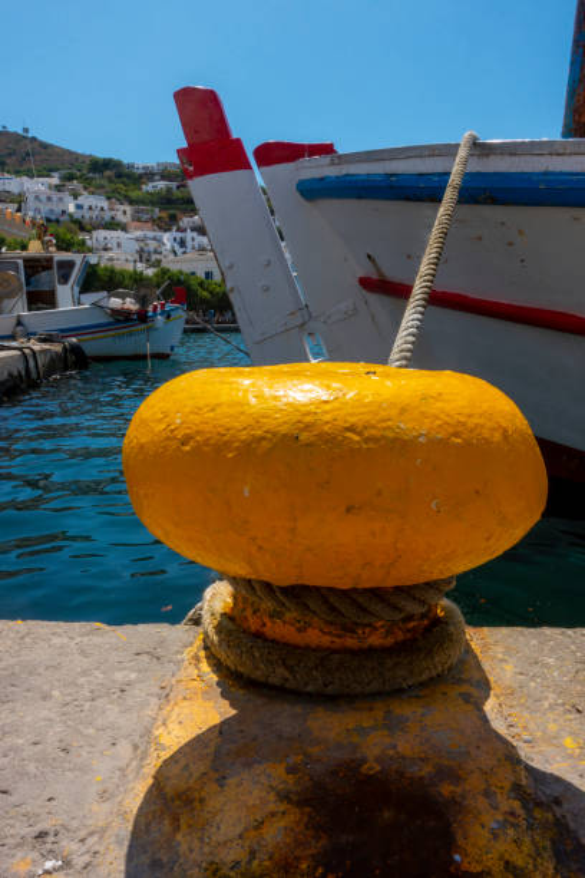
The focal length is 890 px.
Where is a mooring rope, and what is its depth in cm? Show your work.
Position in the image: (429, 260)
Opposite edges: (397, 366), (472, 131)
Size in the image = √((472 − 397)² + (366 − 131)²) = 247 px
Physical size ≈ 85.0 cm
Depth = focal length × physical size / size in the image = 890 × 85.0 / 247 = 306.3 cm
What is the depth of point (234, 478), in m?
2.08
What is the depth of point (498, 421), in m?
2.14
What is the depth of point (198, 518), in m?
2.12
